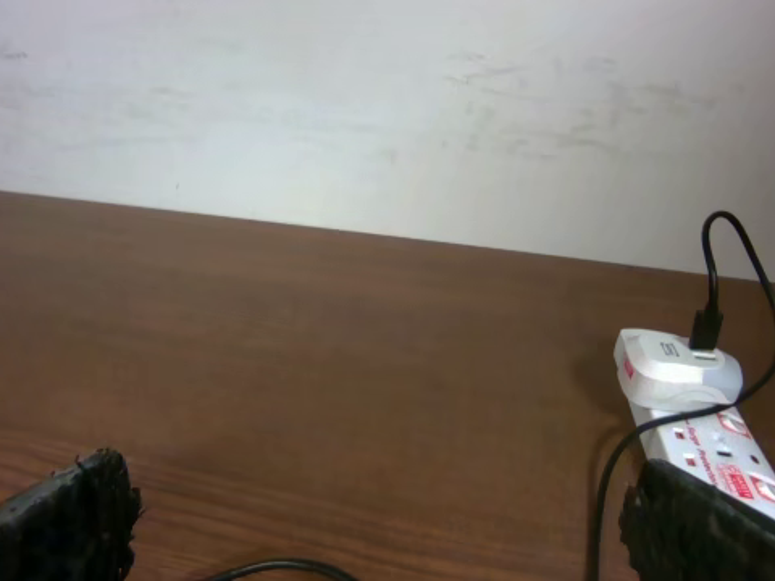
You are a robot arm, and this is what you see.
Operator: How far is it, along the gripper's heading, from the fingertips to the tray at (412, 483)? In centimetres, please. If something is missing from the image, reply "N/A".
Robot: N/A
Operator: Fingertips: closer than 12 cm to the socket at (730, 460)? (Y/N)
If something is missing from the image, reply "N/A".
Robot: N
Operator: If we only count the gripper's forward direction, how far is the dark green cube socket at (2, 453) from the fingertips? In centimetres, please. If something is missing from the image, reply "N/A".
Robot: N/A
